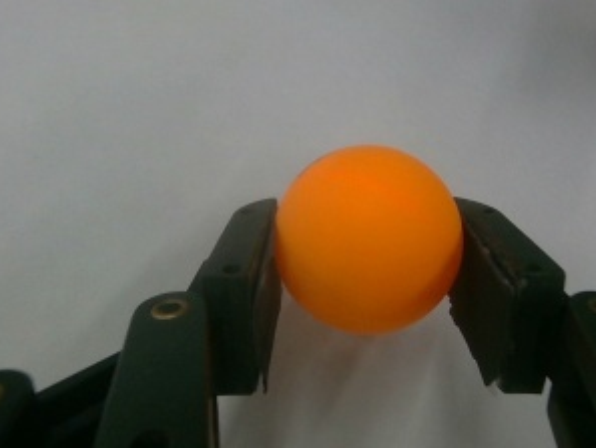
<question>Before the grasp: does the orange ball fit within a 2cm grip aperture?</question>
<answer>No.</answer>
